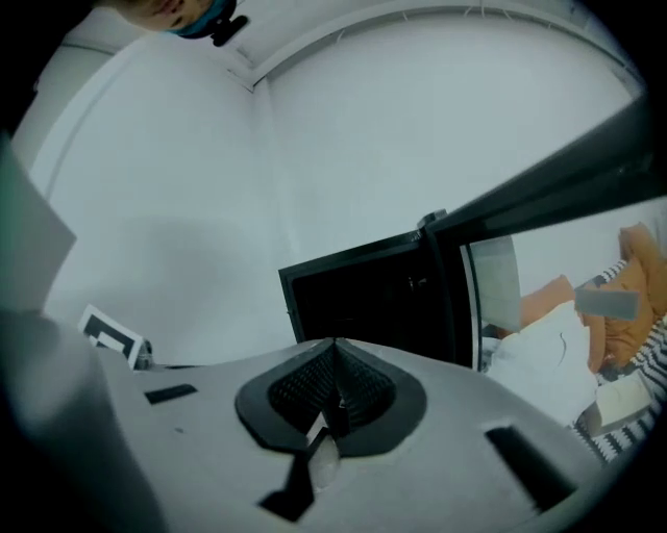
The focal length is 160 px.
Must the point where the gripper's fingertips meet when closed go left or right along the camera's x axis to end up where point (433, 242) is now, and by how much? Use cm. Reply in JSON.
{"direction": "right", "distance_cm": 16.5}

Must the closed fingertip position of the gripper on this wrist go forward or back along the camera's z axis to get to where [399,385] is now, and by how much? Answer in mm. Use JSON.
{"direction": "back", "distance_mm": 53}

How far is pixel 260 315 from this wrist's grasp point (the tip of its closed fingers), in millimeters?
691

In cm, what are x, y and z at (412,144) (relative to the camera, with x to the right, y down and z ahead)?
(36.2, -54.9, 57.9)

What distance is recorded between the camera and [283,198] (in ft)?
2.759

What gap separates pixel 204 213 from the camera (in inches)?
21.75

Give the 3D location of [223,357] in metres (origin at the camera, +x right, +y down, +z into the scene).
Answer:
(-0.428, 0.369, 0.484)

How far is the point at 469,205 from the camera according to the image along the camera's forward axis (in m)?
0.139

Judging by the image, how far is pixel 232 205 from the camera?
684mm

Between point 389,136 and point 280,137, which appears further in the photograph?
point 280,137

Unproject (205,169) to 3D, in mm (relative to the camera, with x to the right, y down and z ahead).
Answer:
(-616, -454, 567)

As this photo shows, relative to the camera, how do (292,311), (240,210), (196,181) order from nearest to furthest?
1. (292,311)
2. (196,181)
3. (240,210)

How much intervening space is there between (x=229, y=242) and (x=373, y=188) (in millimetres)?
696

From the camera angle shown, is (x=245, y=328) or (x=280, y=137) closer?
(x=245, y=328)

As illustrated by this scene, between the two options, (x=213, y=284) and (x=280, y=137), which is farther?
(x=280, y=137)

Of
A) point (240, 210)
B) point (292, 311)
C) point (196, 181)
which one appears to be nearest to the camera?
point (292, 311)

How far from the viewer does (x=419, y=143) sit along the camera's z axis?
1.856ft

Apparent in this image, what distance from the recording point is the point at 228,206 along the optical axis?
0.663 m

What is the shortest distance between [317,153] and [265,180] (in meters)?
0.365

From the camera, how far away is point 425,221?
23.8 cm

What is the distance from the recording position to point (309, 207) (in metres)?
0.787

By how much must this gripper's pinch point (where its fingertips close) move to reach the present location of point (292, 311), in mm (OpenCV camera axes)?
(-106, 81, 306)

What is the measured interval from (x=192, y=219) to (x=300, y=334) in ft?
2.034

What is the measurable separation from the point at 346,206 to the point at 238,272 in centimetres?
58.0

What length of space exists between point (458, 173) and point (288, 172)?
2.860ft

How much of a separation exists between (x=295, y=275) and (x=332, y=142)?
75.5 centimetres

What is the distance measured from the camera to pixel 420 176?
580mm
